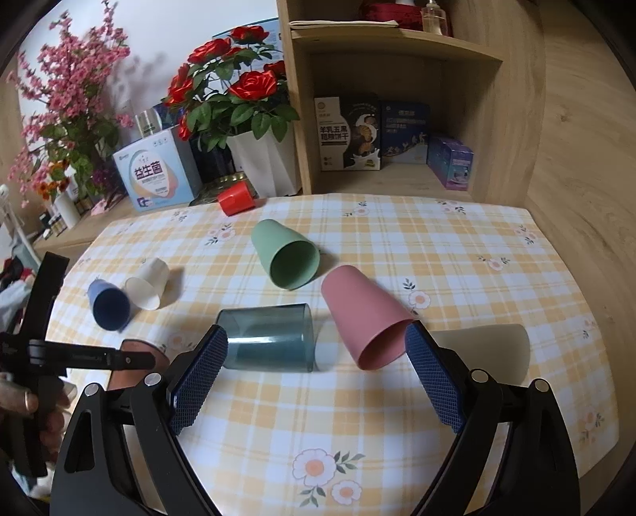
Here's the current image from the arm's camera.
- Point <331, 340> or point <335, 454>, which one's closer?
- point <335, 454>
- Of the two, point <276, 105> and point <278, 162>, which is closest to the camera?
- point <276, 105>
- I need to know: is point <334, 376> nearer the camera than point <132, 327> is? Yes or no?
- yes
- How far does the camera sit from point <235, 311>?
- 22.8 cm
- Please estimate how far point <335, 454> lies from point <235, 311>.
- 16.7 cm
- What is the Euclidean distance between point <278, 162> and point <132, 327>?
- 41.6 cm
